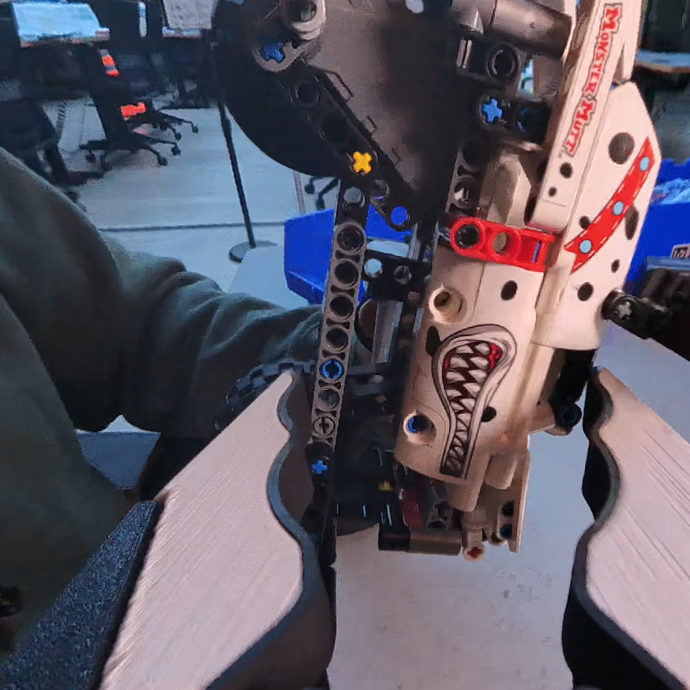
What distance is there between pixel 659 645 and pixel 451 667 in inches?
9.72

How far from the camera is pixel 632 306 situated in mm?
112

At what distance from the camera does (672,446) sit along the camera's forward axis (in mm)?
89

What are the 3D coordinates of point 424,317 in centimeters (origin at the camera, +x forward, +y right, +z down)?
(12.1, 2.0, -0.5)

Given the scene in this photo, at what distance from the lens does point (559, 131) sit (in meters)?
0.102

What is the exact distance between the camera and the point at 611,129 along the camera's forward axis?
0.103 meters

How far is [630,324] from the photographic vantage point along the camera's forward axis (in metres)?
0.113

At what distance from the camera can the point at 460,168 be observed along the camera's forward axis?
0.116 meters

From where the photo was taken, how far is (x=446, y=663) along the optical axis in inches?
10.22

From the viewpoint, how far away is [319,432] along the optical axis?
14.0cm

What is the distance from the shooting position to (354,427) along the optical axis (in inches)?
5.61

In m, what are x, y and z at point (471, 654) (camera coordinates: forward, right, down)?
(0.261, 0.071, 0.174)

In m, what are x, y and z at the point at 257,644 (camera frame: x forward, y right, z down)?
(0.064, -0.010, 0.038)
